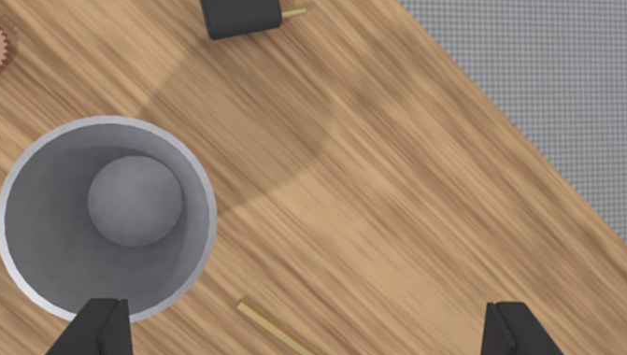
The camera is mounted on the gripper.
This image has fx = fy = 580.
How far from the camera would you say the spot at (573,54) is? Its depth is about 1.262 m.
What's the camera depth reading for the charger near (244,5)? Looks like 0.328 m.
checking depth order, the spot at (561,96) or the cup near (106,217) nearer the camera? Should be the cup near (106,217).
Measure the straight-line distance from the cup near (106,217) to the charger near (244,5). Estimated: 0.144 m.
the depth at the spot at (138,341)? 0.342 m from the camera.
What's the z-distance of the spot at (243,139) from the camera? Approximately 0.350 m.
